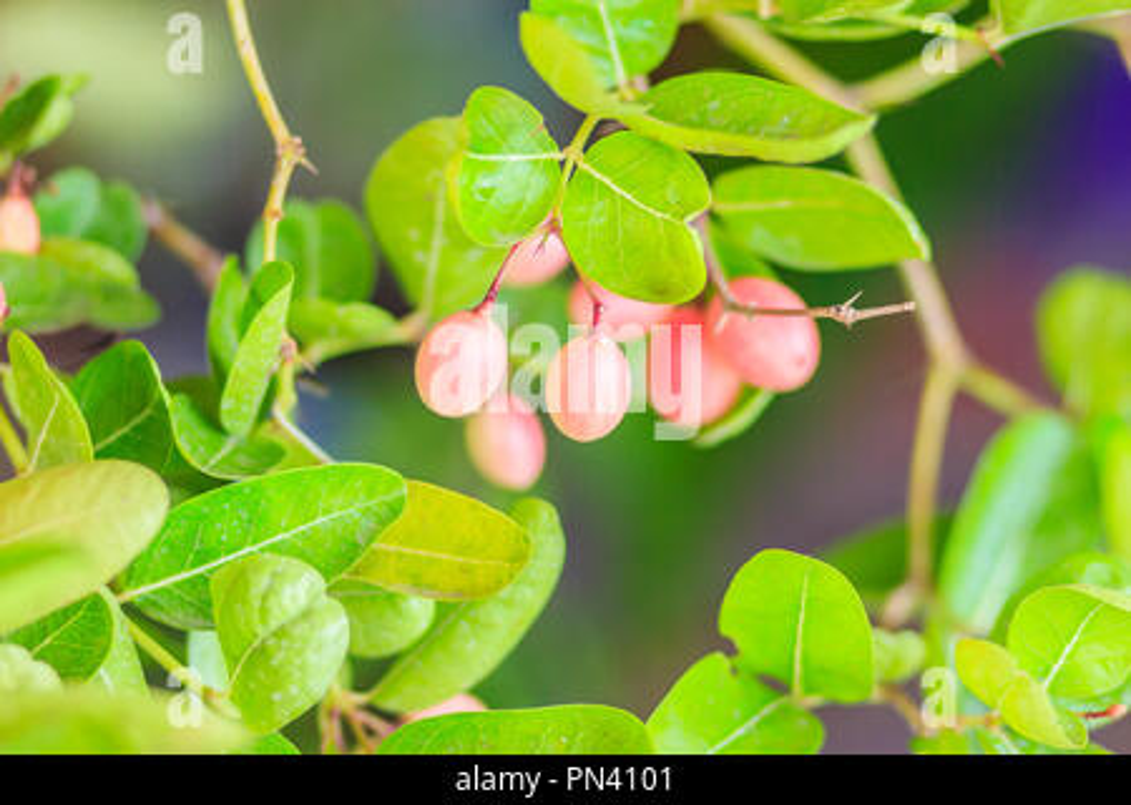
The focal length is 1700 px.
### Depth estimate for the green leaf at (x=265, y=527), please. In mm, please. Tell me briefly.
The camera is separated from the green leaf at (x=265, y=527) by 243 mm.

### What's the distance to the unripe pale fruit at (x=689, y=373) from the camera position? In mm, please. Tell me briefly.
The z-distance from the camera to the unripe pale fruit at (x=689, y=373) is 283 mm.

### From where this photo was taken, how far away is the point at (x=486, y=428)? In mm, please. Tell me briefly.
The camera sees the point at (x=486, y=428) at a depth of 314 mm.

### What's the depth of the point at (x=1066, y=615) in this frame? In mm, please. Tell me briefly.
From the lens, the point at (x=1066, y=615) is about 251 mm away.

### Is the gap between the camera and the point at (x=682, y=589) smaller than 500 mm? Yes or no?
Yes.

